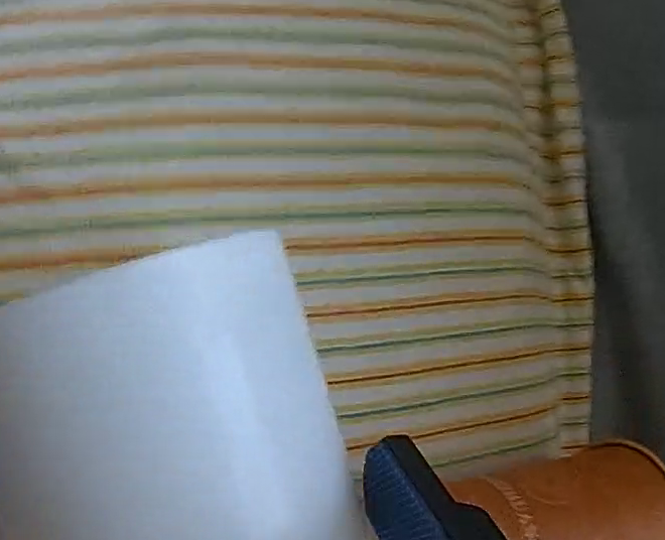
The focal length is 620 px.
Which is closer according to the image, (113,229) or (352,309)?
(113,229)

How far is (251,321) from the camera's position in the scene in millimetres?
96

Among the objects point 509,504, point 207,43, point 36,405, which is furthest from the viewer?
point 207,43

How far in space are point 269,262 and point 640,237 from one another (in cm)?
18.1

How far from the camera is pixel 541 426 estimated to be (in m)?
0.20

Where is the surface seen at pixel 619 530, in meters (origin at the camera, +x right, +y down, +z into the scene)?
(0.074, 0.060, 0.131)

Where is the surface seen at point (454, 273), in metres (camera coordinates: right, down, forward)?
(0.039, 0.001, 0.196)

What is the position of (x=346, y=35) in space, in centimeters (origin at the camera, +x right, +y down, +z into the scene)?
(0.7, -7.6, 19.4)

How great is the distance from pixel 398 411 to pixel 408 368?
1.3cm

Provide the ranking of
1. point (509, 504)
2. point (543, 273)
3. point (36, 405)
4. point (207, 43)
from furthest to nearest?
1. point (543, 273)
2. point (207, 43)
3. point (509, 504)
4. point (36, 405)

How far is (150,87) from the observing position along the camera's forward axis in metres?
0.16

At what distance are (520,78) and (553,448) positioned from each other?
0.439ft

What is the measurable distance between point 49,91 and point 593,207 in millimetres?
200

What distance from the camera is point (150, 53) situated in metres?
0.17

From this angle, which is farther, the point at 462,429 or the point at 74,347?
the point at 462,429

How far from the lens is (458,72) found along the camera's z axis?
0.693ft

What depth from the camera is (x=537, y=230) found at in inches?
8.49

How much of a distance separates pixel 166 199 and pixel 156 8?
0.06 meters

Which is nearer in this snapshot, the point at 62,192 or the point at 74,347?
the point at 74,347

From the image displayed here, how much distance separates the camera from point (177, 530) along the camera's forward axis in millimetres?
84

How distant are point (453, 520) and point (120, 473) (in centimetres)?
5.2

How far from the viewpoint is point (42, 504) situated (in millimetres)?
83

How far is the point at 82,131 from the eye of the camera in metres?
0.15
